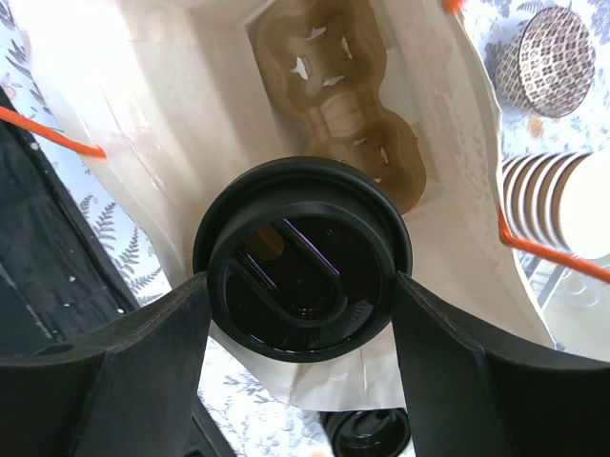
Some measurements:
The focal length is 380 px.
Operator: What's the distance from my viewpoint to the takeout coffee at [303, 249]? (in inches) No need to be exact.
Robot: Around 5 inches.
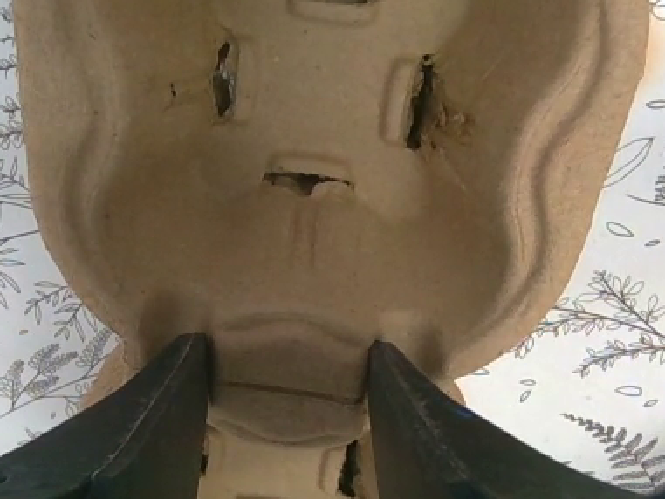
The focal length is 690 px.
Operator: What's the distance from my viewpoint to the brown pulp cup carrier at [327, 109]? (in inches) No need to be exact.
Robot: Around 6 inches.
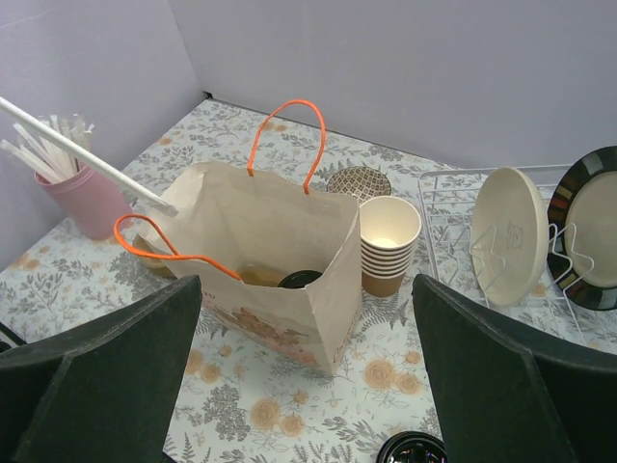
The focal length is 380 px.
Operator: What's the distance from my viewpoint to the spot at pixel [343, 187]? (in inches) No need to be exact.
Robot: Around 29 inches.
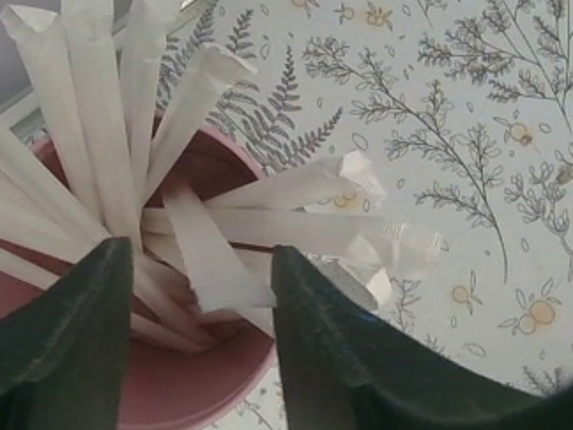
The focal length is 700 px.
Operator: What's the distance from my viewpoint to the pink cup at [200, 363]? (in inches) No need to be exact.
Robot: Around 10 inches.
